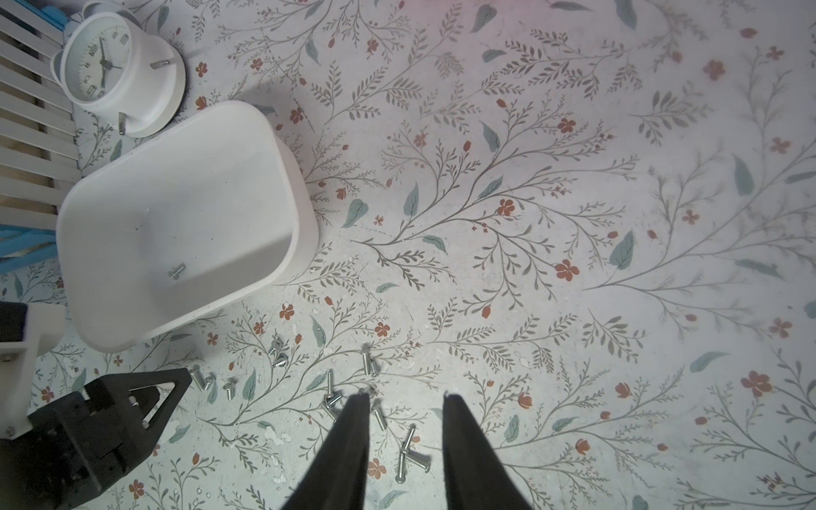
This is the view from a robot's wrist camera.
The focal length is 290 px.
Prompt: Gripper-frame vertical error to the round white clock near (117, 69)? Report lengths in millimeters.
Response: up: 112 mm

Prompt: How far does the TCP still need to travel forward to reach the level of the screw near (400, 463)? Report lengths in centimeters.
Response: approx. 9.5 cm

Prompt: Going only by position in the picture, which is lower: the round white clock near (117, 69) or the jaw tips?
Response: the jaw tips

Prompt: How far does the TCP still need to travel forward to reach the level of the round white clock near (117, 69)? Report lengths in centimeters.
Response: approx. 28.9 cm

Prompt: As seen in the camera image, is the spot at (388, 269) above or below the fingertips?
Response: above

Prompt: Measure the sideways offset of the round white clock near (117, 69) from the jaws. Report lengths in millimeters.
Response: left: 312 mm

